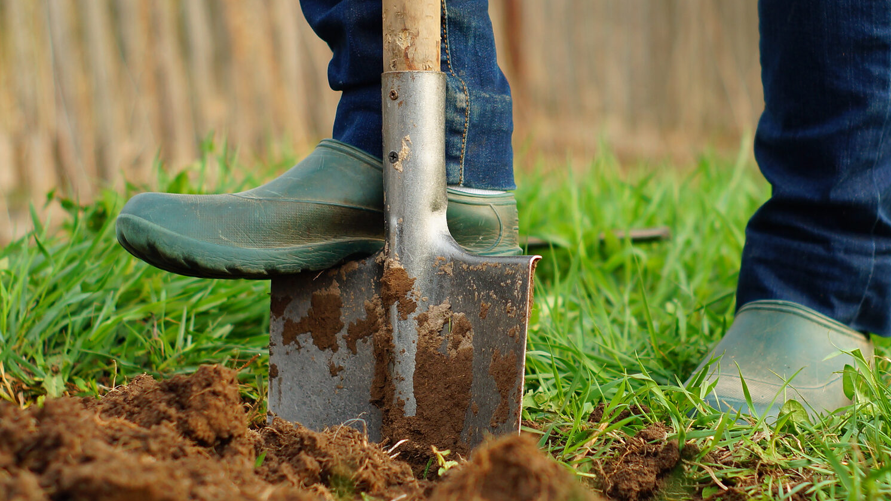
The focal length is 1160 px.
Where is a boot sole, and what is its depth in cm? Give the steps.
Pixel: (232, 255)
Edge pixels: (121, 245), (382, 247)
Size in pixels = √((382 - 121)² + (247 - 245)²) = 261 px
True size ≈ 18.2 cm
Distance from the camera = focal length · true size / size in pixels = 1160 · 18.2 / 261 = 80.9 cm
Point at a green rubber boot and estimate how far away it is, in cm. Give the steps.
Pixel: (296, 222)
Edge pixels: (116, 231), (515, 205)
Size in pixels = √((515 - 116)² + (231 - 205)²) = 400 px
True size ≈ 29.0 cm
Distance from the camera = focal length · true size / size in pixels = 1160 · 29.0 / 400 = 84.1 cm
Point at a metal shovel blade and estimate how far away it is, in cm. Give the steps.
Pixel: (406, 310)
Edge pixels: (393, 440), (435, 75)
Size in pixels = √((435 - 393)² + (440 - 75)²) = 367 px
True size ≈ 26.2 cm
Distance from the camera = focal length · true size / size in pixels = 1160 · 26.2 / 367 = 82.8 cm
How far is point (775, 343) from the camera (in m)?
0.87
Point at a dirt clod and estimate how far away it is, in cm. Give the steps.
Pixel: (637, 469)
Edge pixels: (611, 500), (666, 433)
Size in pixels = √((666 - 611)² + (500 - 433)²) = 87 px
True size ≈ 5.7 cm
Distance from the camera = focal length · true size / size in pixels = 1160 · 5.7 / 87 = 76.0 cm
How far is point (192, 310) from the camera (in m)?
0.97
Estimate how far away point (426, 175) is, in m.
0.83
